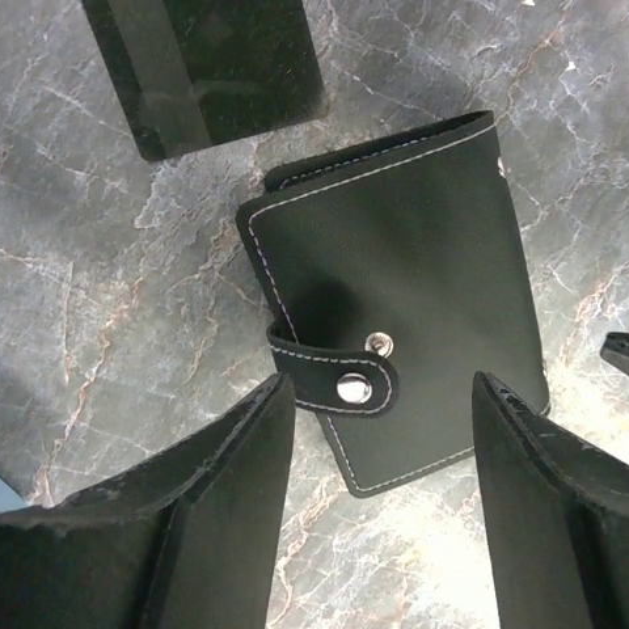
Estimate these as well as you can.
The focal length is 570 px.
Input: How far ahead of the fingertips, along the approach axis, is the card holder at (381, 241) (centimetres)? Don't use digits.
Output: four centimetres
